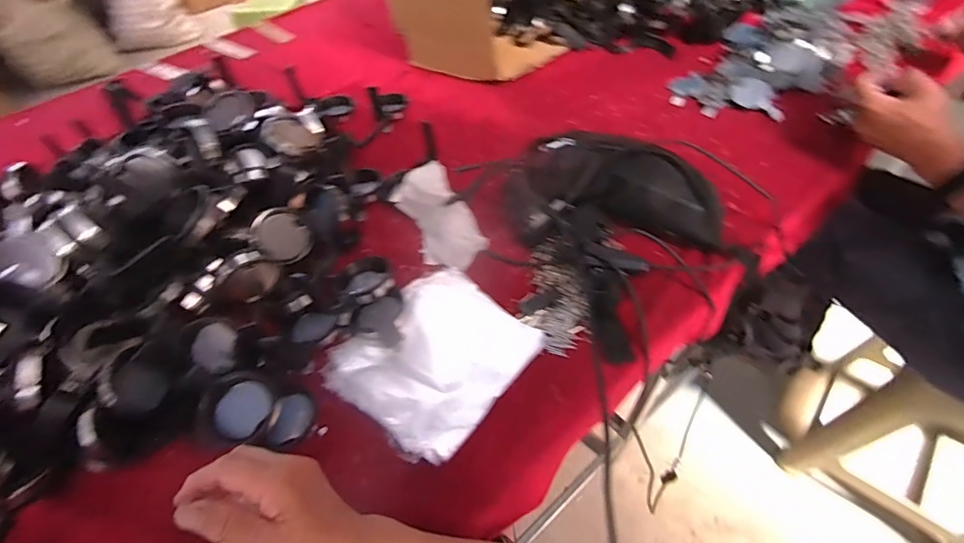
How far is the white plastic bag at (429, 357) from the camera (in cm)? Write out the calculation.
Endpoints: (485, 293), (376, 423)
Real span ≈ 19.0 cm
Span in the image = sqrt((485 - 376)^2 + (423 - 293)^2) = 170 px
Focal length ≈ 450 px
Depth = focal length * real span / span in the image = 450 * 19.0 / 170 = 50.3 cm
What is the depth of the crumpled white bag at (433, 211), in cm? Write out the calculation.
Endpoints: (409, 171), (466, 270)
Real span ≈ 15.7 cm
Span in the image = sqrt((466 - 409)^2 + (270 - 171)^2) = 114 px
Depth = focal length * real span / span in the image = 450 * 15.7 / 114 = 62.0 cm
